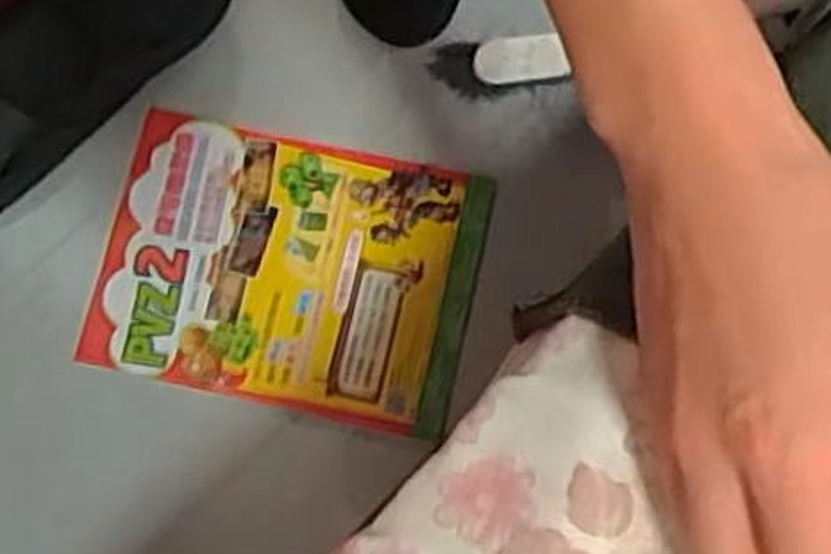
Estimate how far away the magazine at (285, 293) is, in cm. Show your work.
Endpoints: (109, 232), (470, 312)
Real size ~ 28.5 cm
Size in pixels = sqrt((470 - 109)**2 + (312 - 232)**2) = 370 px
Focal length ~ 1120 px
Depth = focal length * real size / size in pixels = 1120 * 28.5 / 370 = 86.3 cm
